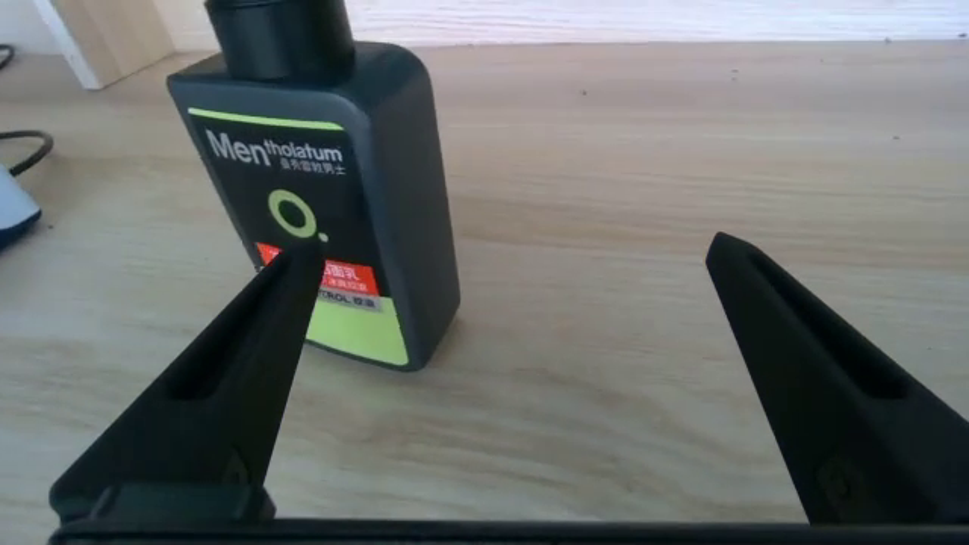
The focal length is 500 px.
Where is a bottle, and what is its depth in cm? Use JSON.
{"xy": [305, 105], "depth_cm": 12.2}
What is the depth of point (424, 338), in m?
0.171
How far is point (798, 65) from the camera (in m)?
0.370
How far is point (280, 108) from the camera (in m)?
0.125
